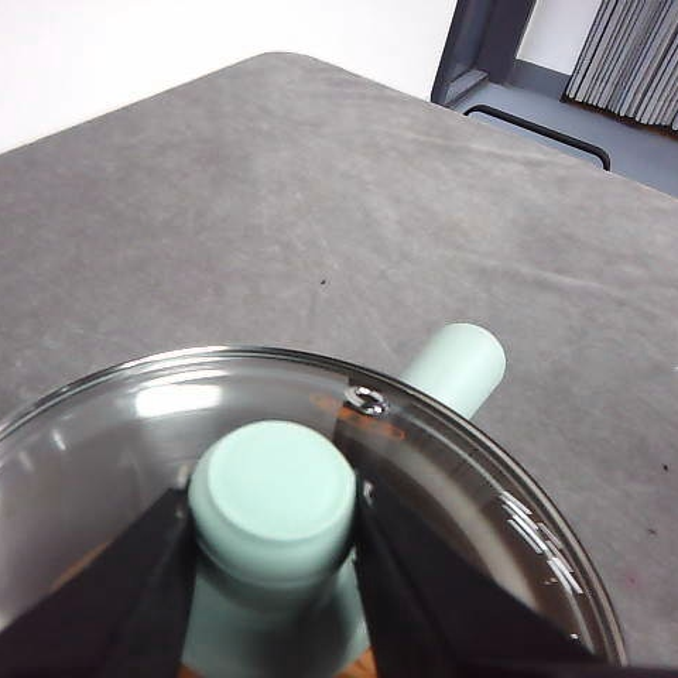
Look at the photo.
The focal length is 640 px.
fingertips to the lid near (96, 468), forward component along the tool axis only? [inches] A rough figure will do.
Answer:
2
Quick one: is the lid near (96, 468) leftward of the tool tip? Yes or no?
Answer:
Yes.
